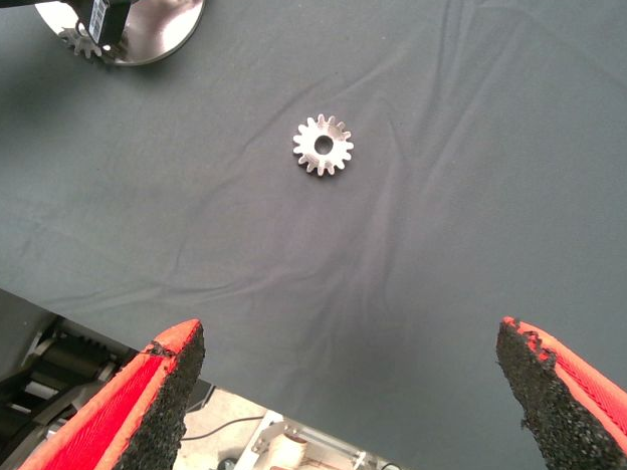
<question>What is the depth value of point (5, 156)?</question>
<answer>323 millimeters</answer>
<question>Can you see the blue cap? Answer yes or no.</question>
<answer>no</answer>
